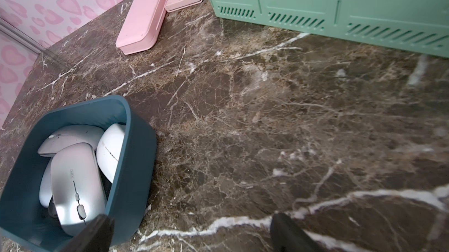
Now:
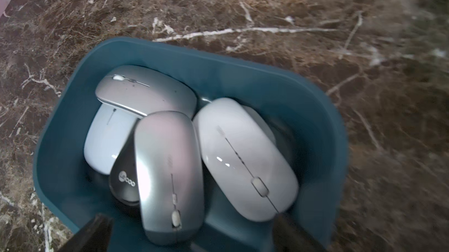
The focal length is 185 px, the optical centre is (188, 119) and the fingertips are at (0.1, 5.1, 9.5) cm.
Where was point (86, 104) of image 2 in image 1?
[38, 164]
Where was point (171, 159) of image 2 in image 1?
[72, 171]
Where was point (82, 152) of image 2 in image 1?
[38, 199]
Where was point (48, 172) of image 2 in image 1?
[8, 215]
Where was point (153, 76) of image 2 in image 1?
[74, 128]
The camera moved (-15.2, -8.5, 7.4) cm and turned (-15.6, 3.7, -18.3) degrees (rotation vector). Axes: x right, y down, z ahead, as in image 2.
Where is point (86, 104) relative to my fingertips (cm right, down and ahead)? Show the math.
Same point in image 1: (38, 164)
Lens distortion: small
Without the rotation = (38, 164) rotated by (15.6, -3.7, 18.3) degrees = (17, 61)
Shift in x = 17 − 86 = -69 px
Pixels from centre = 17 − 188 = -171 px
Depth = (focal length × move right − pixels from centre × move ahead) ÷ shift = (185 × (-15.2) − (-171) × 7.4) ÷ (-69) = (-2812 − (-1265.4)) ÷ (-69) = -1546.6 ÷ (-69) = 22.4 cm
Right of the camera = (x − centre x) × depth ÷ focal length = (86 − 188) × 22.4 ÷ 185 = -12.4 cm
Down from the camera = (y − centre y) × depth ÷ focal length = (104 − 119) × 22.4 ÷ 185 = -1.8 cm
Offset = (right, down, depth) − fingertips = (-12.4, -1.8, 22.4) − (0.1, 5.1, 9.5) = (-12.5, -6.9, 12.9) cm
Would the fingertips close on that exact spot? no
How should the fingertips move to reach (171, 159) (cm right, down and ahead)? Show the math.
Same point in image 1: (72, 171)
Lens distortion: small
Without the rotation = (72, 171) rotated by (15.6, -3.7, 18.3) degrees = (53, 79)
Shift in x = 53 − 171 = -118 px
Pixels from centre = 53 − 188 = -135 px
Depth = (focal length × move right − pixels from centre × move ahead) ÷ shift = (185 × (-15.2) − (-135) × 7.4) ÷ (-118) = (-2812 − (-999)) ÷ (-118) = -1813 ÷ (-118) = 15.4 cm
Right of the camera ≈ -1.4 cm
Down from the camera ≈ 3.0 cm
Offset = (right, down, depth) − fingertips = (-1.4, 3.0, 15.4) − (0.1, 5.1, 9.5) = (-1.5, -2.1, 5.9) cm
Would the fingertips close on that exact spot? no
